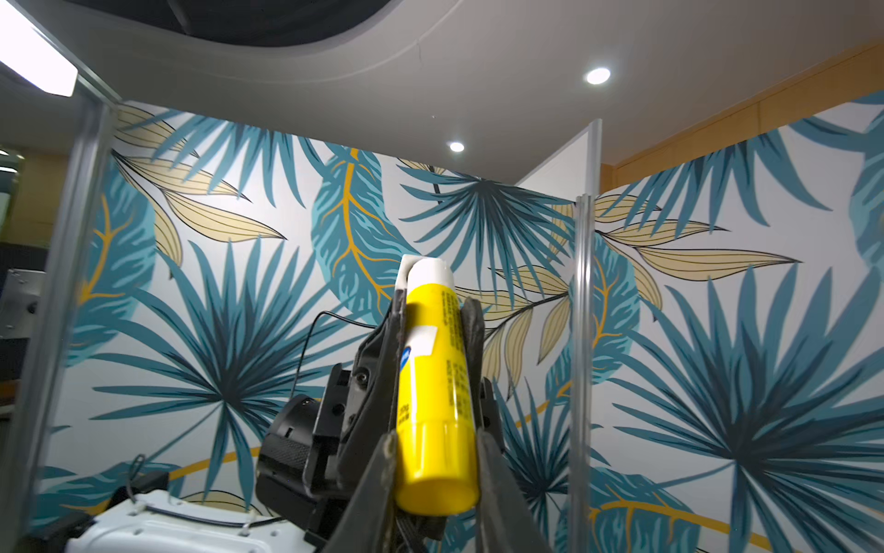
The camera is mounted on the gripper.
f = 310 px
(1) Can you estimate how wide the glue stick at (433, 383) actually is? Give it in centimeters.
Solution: About 2.3 cm.
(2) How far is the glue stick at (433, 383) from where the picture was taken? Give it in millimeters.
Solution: About 96 mm.
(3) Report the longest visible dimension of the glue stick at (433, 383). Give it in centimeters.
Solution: About 9.1 cm.
